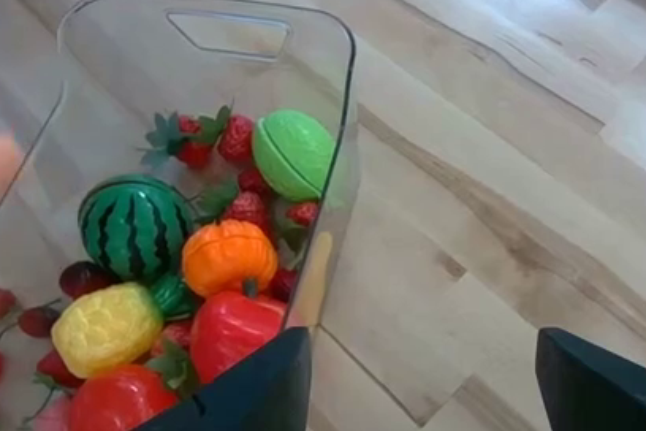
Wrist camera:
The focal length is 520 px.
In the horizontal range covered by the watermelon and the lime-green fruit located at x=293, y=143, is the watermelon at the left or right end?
left

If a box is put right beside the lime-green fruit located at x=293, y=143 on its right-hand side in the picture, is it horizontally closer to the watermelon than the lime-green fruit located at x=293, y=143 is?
no

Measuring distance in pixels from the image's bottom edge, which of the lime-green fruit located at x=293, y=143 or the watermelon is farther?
the lime-green fruit

